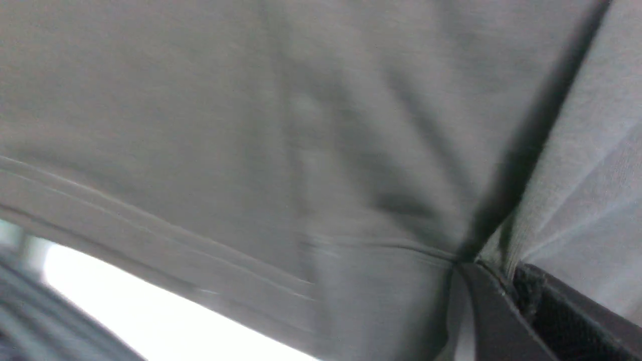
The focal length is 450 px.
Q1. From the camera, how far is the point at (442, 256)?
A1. Its depth is about 18.7 cm.

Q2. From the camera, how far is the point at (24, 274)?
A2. Its depth is about 21.2 cm.

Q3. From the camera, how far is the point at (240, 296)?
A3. Its depth is about 20.9 cm.

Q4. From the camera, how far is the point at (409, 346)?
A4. Its depth is about 19.5 cm.

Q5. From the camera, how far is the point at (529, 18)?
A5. Its depth is about 16.6 cm.

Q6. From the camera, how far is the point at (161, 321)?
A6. Its depth is about 22.2 cm.

